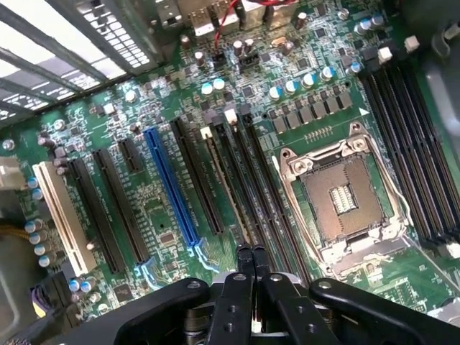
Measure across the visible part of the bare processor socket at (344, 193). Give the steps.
Real span ~ 8.4 cm
Edge pixels: (326, 145), (367, 254)
Span in pixels = sqrt((367 - 326)**2 + (254 - 145)**2) = 116 px
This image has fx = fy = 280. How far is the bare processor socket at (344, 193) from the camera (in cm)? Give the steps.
Distance from the camera = focal length * real span / span in pixels = 280 * 8.4 / 116 = 20.3 cm
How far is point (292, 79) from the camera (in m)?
0.209
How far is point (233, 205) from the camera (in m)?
0.210
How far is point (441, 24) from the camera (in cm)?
18.2
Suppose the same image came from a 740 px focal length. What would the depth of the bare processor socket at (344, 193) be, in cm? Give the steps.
Distance from the camera = focal length * real span / span in pixels = 740 * 8.4 / 116 = 53.6 cm
